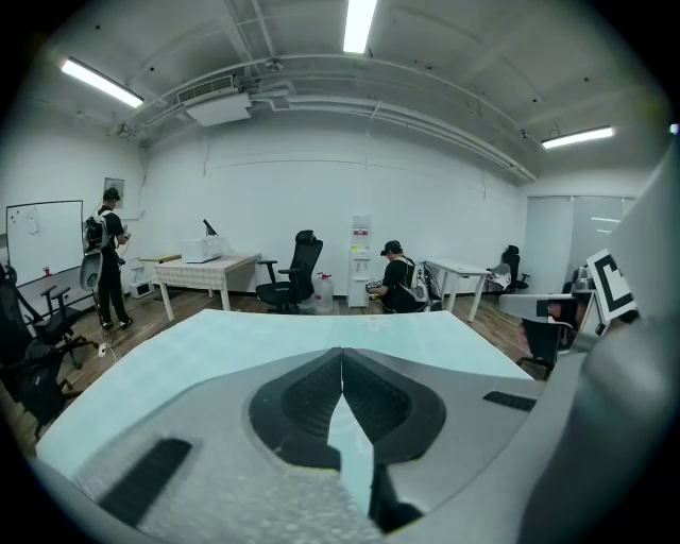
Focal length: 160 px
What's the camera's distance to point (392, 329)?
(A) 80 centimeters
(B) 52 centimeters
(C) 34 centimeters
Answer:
(B) 52 centimeters
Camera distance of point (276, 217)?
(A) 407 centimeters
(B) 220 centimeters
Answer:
(B) 220 centimeters
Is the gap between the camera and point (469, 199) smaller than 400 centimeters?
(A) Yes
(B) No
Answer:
(A) Yes
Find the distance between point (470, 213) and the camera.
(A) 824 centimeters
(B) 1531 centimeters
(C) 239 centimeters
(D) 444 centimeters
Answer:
(C) 239 centimeters
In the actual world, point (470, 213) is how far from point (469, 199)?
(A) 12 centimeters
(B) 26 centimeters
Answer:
(B) 26 centimeters
